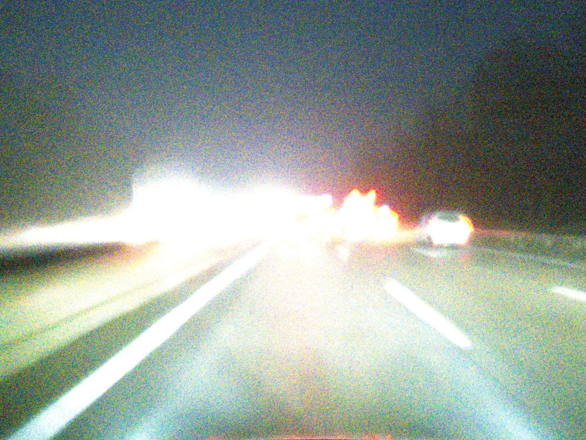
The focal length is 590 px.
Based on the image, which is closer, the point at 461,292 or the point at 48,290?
the point at 48,290

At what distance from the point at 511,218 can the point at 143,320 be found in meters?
51.2

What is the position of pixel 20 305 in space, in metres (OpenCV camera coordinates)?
(-2.77, 0.83, 6.13)

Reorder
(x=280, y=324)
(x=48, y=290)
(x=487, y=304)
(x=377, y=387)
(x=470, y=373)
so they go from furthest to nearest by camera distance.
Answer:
(x=487, y=304) → (x=280, y=324) → (x=48, y=290) → (x=470, y=373) → (x=377, y=387)

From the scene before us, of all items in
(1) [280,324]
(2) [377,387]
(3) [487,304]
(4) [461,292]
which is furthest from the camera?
(4) [461,292]

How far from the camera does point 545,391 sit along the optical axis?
538 centimetres

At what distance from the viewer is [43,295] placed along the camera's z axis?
265 inches

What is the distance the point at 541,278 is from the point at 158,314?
10.4 m

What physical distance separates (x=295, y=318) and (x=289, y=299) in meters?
1.98

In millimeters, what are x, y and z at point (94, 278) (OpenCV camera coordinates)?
(-2763, 780, 8366)

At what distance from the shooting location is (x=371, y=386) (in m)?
5.71

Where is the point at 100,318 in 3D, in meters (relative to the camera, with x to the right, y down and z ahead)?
(-2.63, 1.28, 8.19)

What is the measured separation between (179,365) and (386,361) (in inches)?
87.5

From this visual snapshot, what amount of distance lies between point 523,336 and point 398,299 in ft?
13.0

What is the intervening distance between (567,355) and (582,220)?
4549 cm

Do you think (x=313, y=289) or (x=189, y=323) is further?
(x=313, y=289)

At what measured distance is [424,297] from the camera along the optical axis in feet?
39.4

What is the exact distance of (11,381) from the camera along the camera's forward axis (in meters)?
5.66

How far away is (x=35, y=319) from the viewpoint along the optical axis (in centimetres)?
644

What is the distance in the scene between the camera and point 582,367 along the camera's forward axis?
633 cm

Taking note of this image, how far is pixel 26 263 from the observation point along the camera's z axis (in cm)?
1133

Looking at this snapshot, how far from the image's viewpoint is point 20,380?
580 cm
